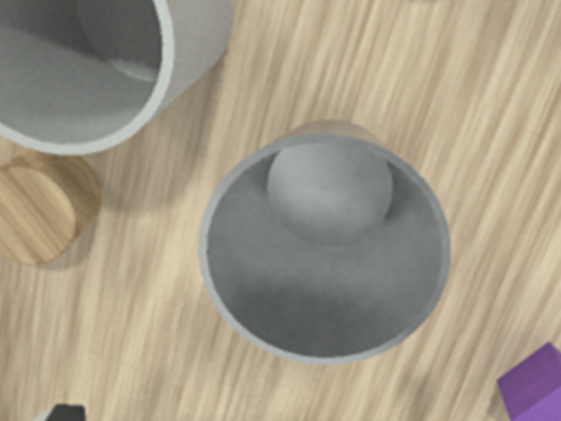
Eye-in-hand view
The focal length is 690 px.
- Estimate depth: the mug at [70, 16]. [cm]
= 27.9
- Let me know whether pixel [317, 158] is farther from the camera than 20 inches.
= no
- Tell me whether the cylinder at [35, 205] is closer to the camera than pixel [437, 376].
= yes
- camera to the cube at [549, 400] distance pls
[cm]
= 29.7
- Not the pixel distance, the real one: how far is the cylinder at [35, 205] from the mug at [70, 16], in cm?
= 7.6
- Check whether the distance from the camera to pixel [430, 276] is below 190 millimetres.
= no
